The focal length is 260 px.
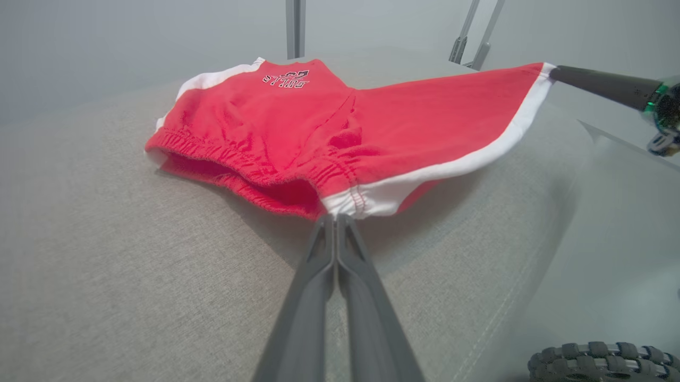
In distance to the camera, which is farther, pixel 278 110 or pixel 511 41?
pixel 511 41

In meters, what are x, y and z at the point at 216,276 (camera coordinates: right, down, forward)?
(-0.075, 0.045, 0.157)

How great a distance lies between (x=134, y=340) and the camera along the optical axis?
5.09 inches

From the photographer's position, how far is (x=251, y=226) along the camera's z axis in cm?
18.3

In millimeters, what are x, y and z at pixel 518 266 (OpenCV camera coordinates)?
(142, 51, 205)

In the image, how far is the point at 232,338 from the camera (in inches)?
5.47

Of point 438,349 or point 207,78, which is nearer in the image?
point 438,349

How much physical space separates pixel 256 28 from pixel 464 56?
42.16 inches

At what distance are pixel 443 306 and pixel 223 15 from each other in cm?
71.5

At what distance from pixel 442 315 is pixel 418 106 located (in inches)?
7.84

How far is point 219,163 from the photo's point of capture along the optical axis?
0.614 feet

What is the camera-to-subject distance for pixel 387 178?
0.134 m

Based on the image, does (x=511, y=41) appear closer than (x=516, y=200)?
No

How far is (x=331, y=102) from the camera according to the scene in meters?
0.296

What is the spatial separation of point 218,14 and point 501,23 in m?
1.122

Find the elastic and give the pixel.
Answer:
(345, 203)

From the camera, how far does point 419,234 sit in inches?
8.07

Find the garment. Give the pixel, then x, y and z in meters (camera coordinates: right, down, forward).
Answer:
[297, 132], at (-0.040, -0.065, 0.243)

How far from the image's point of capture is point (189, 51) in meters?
0.568
